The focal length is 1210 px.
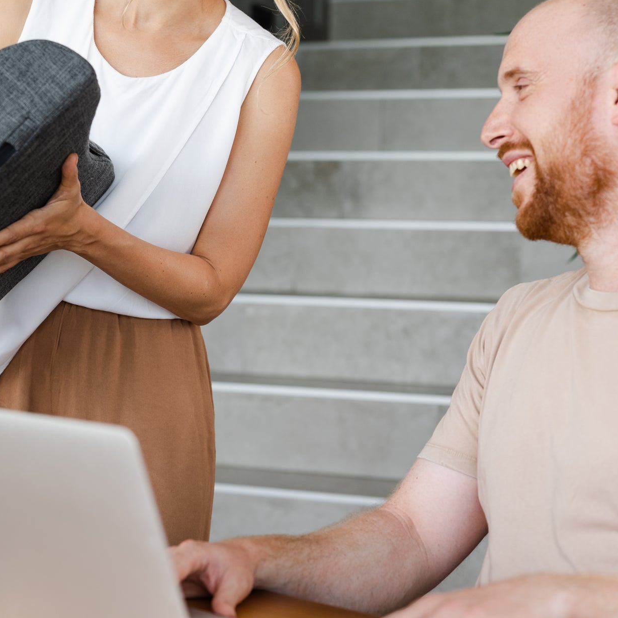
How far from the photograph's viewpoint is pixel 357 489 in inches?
128

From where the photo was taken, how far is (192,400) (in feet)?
5.33

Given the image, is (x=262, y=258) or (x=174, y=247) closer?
(x=174, y=247)

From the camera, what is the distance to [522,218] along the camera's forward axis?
1350 millimetres

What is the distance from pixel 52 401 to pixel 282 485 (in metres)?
1.74

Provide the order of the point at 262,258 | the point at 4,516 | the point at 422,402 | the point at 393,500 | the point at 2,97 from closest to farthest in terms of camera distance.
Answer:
1. the point at 4,516
2. the point at 2,97
3. the point at 393,500
4. the point at 422,402
5. the point at 262,258

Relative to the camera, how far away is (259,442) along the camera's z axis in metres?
3.47

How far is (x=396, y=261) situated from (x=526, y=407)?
98.8 inches

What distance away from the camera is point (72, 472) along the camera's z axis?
750 mm

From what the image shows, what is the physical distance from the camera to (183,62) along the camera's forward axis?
1605 mm

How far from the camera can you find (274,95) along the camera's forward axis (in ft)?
5.37

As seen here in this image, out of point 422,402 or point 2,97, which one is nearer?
point 2,97

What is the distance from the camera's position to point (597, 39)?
1273mm

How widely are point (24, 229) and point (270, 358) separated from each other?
7.98ft

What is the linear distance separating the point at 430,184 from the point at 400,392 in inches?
34.5

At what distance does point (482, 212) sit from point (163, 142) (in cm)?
247

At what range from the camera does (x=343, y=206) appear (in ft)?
13.3

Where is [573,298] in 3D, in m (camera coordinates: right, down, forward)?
(0.29, -0.01, 1.31)

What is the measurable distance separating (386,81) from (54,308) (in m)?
3.20

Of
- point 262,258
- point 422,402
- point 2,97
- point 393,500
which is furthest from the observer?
point 262,258

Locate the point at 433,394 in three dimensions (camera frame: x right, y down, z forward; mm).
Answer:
(345, 236, 3378)

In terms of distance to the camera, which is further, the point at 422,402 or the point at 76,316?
the point at 422,402

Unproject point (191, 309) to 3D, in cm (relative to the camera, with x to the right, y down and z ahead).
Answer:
(-15, 0, 156)
